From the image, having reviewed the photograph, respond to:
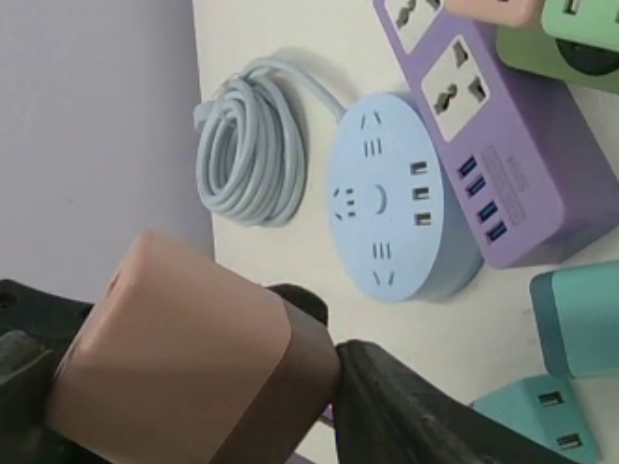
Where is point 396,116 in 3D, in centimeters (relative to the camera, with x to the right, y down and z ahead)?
(4.1, -5.5, 36.6)

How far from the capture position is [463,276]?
0.363 meters

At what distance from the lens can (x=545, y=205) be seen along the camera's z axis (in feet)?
0.936

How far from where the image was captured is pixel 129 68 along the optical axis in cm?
71.3

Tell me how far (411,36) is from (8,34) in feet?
1.517

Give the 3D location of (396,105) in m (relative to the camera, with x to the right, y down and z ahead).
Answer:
(0.041, -0.061, 0.365)

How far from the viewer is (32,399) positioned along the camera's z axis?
0.129 m

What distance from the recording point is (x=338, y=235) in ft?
1.390

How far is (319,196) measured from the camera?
0.499 m

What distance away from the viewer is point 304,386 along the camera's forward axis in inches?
5.13

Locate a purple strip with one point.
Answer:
(508, 140)

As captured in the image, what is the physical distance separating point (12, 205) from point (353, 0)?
38.7 cm

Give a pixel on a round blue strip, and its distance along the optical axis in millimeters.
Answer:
(405,196), 364 millimeters

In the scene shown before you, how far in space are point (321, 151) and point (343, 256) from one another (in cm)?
9.8

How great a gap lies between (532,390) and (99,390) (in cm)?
23.0

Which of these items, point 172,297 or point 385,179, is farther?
point 385,179

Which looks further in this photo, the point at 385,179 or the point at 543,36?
the point at 385,179

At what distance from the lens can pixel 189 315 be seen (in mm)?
126

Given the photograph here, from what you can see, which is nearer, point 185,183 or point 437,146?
point 437,146
